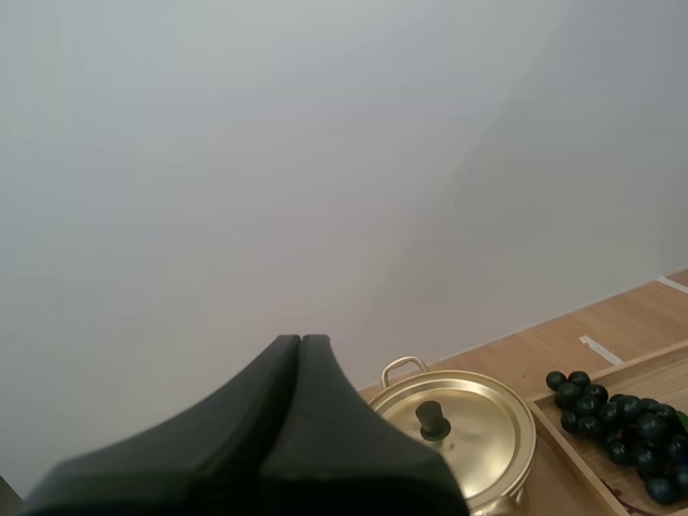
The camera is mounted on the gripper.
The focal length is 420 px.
whats closer to the camera the point at [62, 195] or the point at [656, 115]
[1] the point at [656, 115] [2] the point at [62, 195]

2

Distance, the point at [656, 115] to the point at [62, 195]?
[1] 1484 mm [2] 3076 mm [3] 716 mm

3

Is it more than 300 mm from the camera to the point at [450, 325]?
[1] Yes [2] No

1

